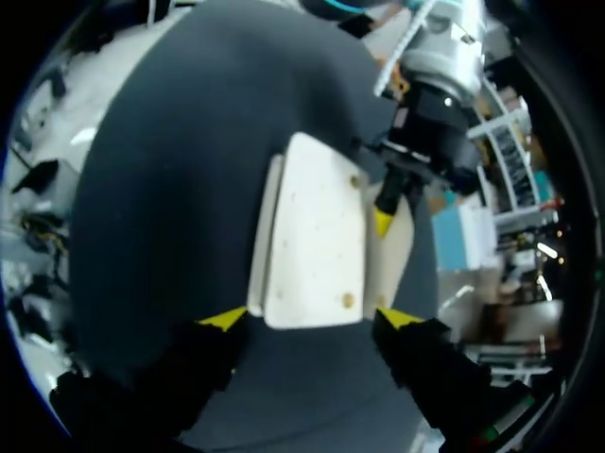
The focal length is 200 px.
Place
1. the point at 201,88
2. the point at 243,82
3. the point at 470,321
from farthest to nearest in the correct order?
the point at 470,321, the point at 243,82, the point at 201,88

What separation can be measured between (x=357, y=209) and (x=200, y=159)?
200mm

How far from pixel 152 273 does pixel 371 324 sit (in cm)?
31.2

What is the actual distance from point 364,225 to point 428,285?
30.0 cm

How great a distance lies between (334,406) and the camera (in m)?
0.234

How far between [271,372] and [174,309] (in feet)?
0.447

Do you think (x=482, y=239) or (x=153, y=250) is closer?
(x=153, y=250)

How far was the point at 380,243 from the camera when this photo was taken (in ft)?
0.819

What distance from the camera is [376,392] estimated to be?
0.283m

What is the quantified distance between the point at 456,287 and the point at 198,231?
10.663 ft

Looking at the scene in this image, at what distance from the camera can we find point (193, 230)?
0.187 metres

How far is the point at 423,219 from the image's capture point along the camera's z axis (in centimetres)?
44.1

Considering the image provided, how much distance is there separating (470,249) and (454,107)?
65.37 inches

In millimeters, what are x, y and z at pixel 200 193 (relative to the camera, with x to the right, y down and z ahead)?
(-124, -46, 196)

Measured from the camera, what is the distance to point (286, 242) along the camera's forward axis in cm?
18.0

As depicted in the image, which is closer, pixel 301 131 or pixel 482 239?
pixel 301 131

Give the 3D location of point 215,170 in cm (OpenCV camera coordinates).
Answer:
(-11.4, -7.7, 20.8)

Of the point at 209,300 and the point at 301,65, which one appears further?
the point at 301,65

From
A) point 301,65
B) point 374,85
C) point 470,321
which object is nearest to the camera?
point 301,65

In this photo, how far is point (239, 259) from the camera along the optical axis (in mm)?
210

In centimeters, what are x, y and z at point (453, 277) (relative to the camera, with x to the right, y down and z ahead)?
(203.2, 61.4, 234.7)

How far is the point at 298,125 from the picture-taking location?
0.283 meters

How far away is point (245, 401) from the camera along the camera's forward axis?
175 mm
